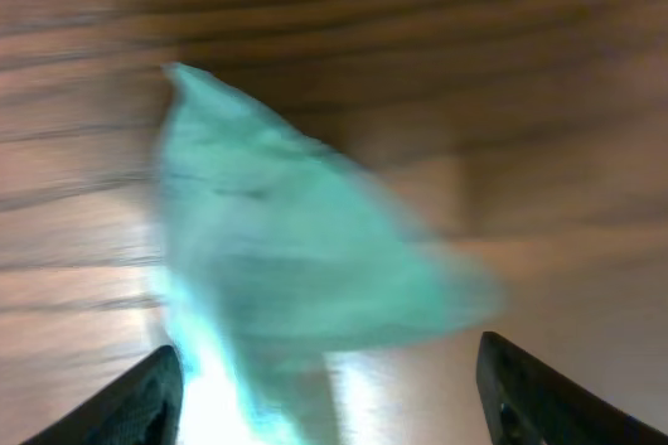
### how far to strafe and how far to raise or lower to aim at the teal packet
Use mm. Count right and up as positive.
-7, 4

### How far is it, along the gripper's heading, from the fingertips to the teal packet? Use mm.
35

